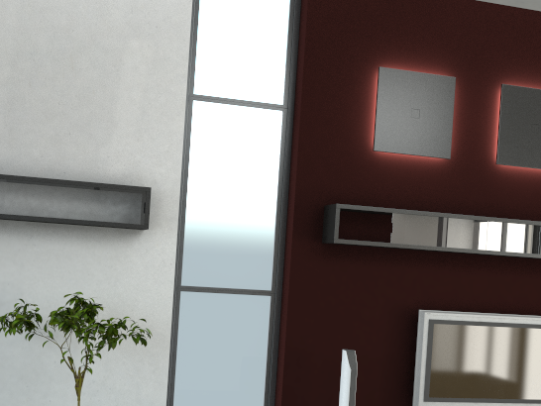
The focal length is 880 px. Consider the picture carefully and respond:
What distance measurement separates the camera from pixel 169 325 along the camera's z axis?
262 inches

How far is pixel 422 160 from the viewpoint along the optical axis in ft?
23.7

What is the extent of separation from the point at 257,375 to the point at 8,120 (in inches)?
106

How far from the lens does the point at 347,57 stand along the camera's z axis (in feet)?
23.3

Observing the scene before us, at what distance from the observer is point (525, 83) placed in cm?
748

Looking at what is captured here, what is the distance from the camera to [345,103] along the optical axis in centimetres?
708

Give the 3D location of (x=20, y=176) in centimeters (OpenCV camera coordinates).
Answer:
(-171, -17, 616)

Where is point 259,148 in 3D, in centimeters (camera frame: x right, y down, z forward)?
(-9, -44, 711)

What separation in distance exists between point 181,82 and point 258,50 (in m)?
0.75

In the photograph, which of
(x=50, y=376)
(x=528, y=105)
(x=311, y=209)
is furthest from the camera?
(x=528, y=105)

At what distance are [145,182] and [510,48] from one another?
3.29 metres

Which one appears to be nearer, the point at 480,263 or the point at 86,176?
the point at 86,176

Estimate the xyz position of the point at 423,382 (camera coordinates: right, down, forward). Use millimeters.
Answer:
(1230, 1445, 6929)

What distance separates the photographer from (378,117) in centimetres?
709

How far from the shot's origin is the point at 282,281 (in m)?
7.09

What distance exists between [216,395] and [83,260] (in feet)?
4.92

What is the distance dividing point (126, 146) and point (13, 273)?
1234 millimetres

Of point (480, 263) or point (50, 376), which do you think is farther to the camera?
point (480, 263)

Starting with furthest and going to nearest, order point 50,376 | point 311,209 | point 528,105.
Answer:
point 528,105
point 311,209
point 50,376

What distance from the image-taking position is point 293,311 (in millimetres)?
6894

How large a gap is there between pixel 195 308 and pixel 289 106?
179cm

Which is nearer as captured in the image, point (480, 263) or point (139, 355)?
point (139, 355)

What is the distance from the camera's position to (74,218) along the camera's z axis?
6.24 meters
